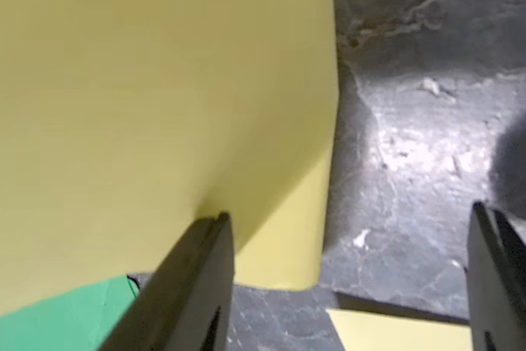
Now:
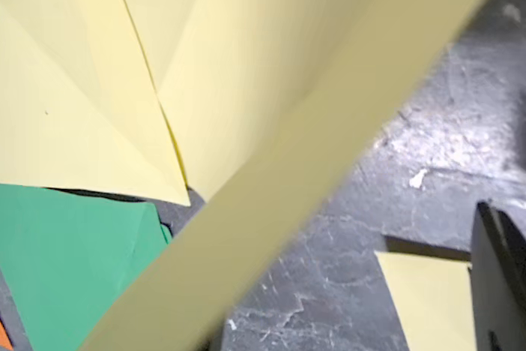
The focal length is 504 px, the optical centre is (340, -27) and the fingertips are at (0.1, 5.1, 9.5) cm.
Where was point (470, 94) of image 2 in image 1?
[401, 160]
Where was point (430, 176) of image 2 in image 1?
[371, 236]
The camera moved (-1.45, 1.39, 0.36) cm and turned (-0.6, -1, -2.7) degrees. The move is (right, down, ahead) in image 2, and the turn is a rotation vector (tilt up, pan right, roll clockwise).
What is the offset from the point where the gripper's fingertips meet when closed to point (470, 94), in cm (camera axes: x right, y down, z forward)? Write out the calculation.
In image 1: (401, 160)
Lens distortion: small
With the camera's turn undone = (401, 160) rotated by (0.6, 1, 2.7) degrees = (401, 157)
Parallax in x = 401 - 470 = -69 px
Pixels from centre = 401 - 340 = 61 px
Depth = (focal length * move right - pixels from centre * move ahead) / parallax = (504 * (-1.45) - 61 * 0.36) / (-69) = (-730.8 - 21.96) / (-69) = -752.76 / (-69) = 10.9 cm
Right of the camera: about 2.8 cm
Down from the camera: about 2.4 cm
Offset = (right, down, depth) - fingertips = (2.8, 2.4, 10.9) - (0.1, 5.1, 9.5) = (2.7, -2.7, 1.4) cm
Between the fingers? no
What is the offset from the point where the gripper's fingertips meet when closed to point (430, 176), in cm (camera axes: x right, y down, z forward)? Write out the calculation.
In image 1: (371, 236)
Lens distortion: small
With the camera's turn undone = (371, 236) rotated by (0.6, 1, 2.7) degrees = (367, 231)
Parallax in x = 367 - 430 = -63 px
Pixels from centre = 367 - 340 = 27 px
Depth = (focal length * move right - pixels from centre * move ahead) / parallax = (504 * (-1.45) - 27 * 0.36) / (-63) = (-730.8 - 9.72) / (-63) = -740.52 / (-63) = 11.8 cm
Right of the camera: about 2.1 cm
Down from the camera: about 4.4 cm
Offset = (right, down, depth) - fingertips = (2.1, 4.4, 11.8) - (0.1, 5.1, 9.5) = (2.0, -0.7, 2.3) cm
Between the fingers? no
